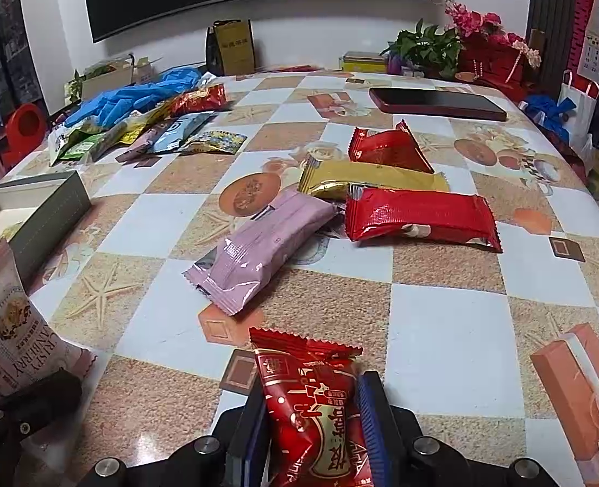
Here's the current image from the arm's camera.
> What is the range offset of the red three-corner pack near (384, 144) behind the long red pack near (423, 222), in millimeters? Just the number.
40
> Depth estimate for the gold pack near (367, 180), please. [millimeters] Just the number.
181
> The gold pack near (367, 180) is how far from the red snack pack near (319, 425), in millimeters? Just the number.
134
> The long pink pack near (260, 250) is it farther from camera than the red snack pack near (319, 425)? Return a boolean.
True
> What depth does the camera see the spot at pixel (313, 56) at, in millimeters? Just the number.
1294
